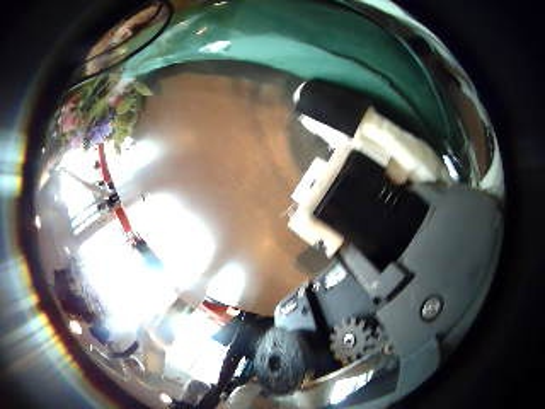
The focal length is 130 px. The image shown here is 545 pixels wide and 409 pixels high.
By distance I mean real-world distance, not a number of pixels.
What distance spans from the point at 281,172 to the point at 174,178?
0.103m

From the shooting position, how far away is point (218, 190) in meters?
0.089

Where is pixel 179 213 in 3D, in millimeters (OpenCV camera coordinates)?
(-102, 14, 129)

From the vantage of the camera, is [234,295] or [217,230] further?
[234,295]

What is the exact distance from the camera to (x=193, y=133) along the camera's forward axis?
76 millimetres

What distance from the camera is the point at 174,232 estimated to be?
0.162 m

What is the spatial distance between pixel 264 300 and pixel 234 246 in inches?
4.50

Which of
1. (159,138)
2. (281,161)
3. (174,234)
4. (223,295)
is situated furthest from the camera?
(223,295)

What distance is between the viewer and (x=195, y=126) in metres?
0.073

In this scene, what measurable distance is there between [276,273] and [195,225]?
0.097 m

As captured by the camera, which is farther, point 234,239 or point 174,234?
point 174,234

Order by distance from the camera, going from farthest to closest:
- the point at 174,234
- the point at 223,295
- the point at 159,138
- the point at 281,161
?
the point at 223,295 > the point at 174,234 > the point at 159,138 > the point at 281,161

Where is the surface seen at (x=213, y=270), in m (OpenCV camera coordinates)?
(-0.080, 0.100, 0.166)

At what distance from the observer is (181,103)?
6.7 cm

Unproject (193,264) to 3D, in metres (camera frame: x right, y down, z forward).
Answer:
(-0.135, 0.114, 0.196)

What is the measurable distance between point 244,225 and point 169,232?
0.164 m

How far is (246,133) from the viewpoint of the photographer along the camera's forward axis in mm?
66

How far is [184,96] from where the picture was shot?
0.064 m

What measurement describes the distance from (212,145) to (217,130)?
1.1 centimetres

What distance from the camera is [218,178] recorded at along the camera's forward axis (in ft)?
0.278

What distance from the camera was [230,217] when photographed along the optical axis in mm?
98

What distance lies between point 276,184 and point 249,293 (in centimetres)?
17.4

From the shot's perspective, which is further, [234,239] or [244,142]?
[234,239]
